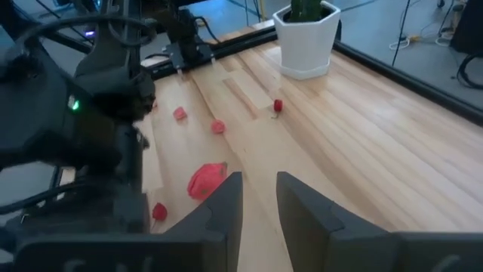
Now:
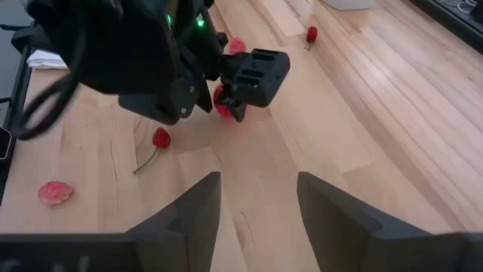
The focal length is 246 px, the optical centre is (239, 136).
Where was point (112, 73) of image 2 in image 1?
moved
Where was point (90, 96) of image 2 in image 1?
hidden
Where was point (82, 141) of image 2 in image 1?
hidden
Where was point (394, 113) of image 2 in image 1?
[350, 160]
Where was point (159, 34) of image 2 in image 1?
moved
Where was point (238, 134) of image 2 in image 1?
hidden
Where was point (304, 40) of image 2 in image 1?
[272, 111]
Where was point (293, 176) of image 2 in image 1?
[264, 227]
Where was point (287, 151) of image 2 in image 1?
[259, 206]
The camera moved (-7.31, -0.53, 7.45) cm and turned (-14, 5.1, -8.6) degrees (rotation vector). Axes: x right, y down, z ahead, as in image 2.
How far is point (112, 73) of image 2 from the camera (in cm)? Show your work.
Match in image 1: it moved, so can't triangulate
Depth ≈ 14.4 cm
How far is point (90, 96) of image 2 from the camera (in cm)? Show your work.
Match in image 1: hidden, so can't triangulate
Depth ≈ 36.4 cm
